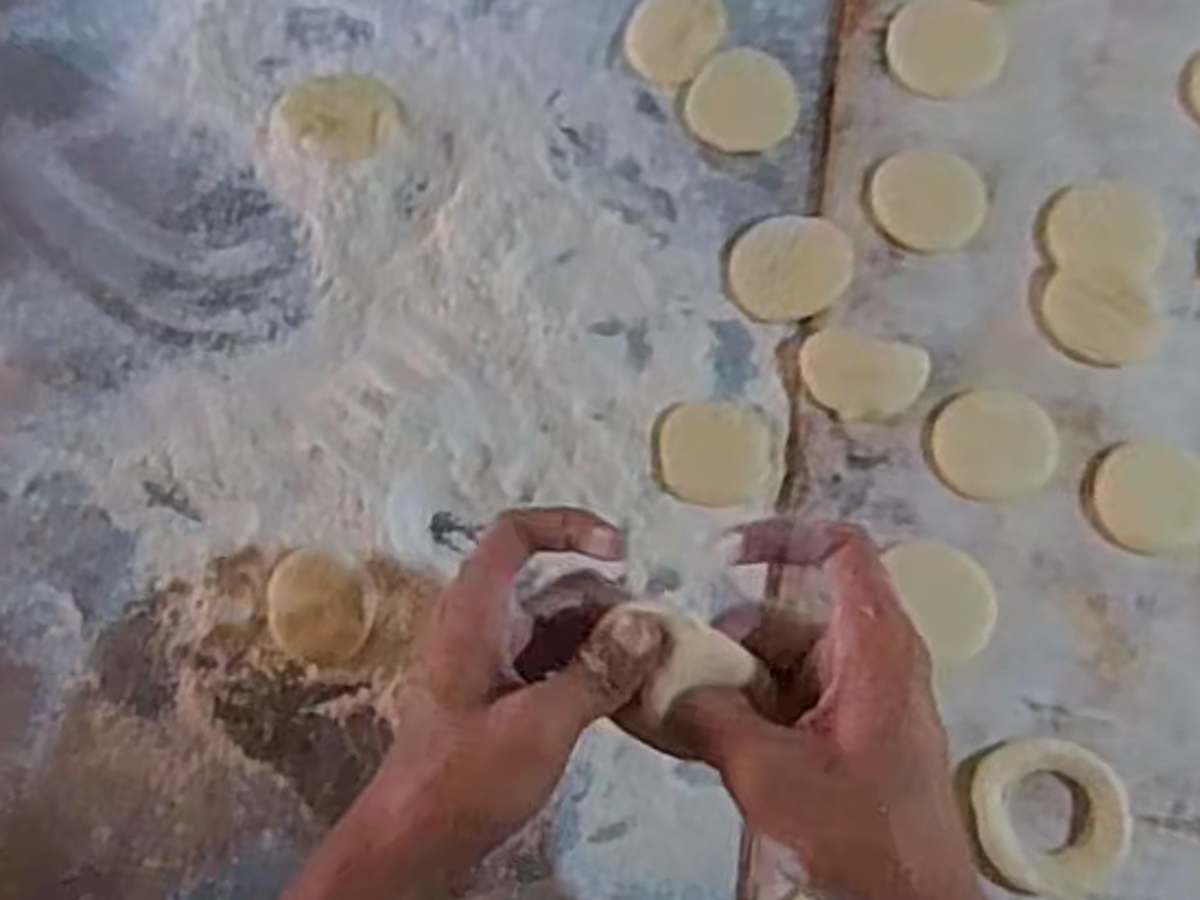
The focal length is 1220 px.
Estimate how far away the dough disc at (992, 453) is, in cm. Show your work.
Opposite edges: (924, 446), (1061, 446)
Physical size: about 6.1 cm
Apparent size = 1061 - 924 = 137 px
Distance = focal length * physical size / apparent size = 1220 * 6.1 / 137 = 54.3 cm
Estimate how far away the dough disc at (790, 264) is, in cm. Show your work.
Opposite edges: (725, 271), (855, 271)
Physical size: about 6.1 cm
Apparent size = 855 - 725 = 130 px
Distance = focal length * physical size / apparent size = 1220 * 6.1 / 130 = 57.2 cm
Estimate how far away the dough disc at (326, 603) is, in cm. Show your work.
Opposite edges: (319, 550), (319, 673)
Physical size: about 5.4 cm
Apparent size = 673 - 550 = 123 px
Distance = focal length * physical size / apparent size = 1220 * 5.4 / 123 = 53.6 cm
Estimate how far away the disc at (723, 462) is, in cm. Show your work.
Opposite edges: (652, 455), (778, 455)
Physical size: about 5.7 cm
Apparent size = 778 - 652 = 126 px
Distance = focal length * physical size / apparent size = 1220 * 5.7 / 126 = 55.2 cm
